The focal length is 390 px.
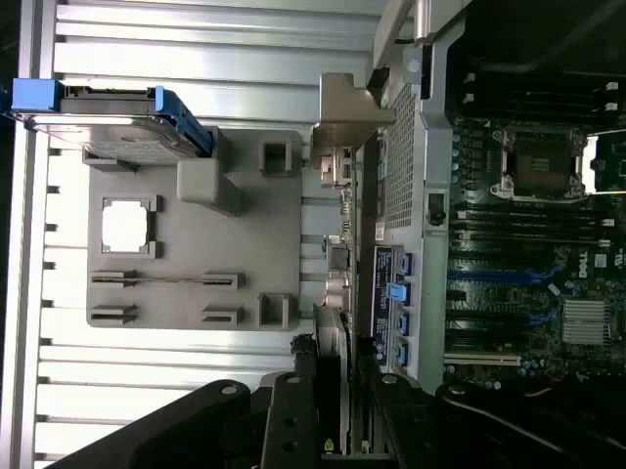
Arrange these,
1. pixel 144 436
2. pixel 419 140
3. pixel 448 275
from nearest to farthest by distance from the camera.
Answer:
pixel 144 436 → pixel 419 140 → pixel 448 275

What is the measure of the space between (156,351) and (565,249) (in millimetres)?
433

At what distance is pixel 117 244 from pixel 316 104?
24.8cm

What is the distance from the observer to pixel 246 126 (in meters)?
0.403

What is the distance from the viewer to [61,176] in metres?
0.400

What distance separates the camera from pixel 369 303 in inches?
15.27

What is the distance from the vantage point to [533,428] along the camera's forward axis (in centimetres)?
8.3

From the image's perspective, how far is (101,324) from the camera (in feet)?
1.250

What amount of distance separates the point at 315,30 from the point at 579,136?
29.2 cm

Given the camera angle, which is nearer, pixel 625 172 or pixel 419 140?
pixel 419 140

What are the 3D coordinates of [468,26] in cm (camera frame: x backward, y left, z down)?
(-31.1, -12.7, -17.4)

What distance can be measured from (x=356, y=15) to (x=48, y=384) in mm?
506

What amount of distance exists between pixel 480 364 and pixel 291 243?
0.740 ft

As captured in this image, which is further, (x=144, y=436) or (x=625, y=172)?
(x=625, y=172)

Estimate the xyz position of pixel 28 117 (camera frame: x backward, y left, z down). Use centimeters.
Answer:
(-25.3, 18.8, -8.1)

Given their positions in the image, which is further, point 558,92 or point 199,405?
point 558,92

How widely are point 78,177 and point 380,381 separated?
406 millimetres

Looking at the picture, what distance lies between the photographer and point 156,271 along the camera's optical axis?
39.5 centimetres

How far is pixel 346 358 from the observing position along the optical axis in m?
0.133

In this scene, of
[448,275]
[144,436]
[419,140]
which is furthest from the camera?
[448,275]

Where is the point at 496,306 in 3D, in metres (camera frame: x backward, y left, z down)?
(-0.387, -0.186, 0.068)

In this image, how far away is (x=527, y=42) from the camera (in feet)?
1.101

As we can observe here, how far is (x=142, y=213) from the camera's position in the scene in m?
0.382
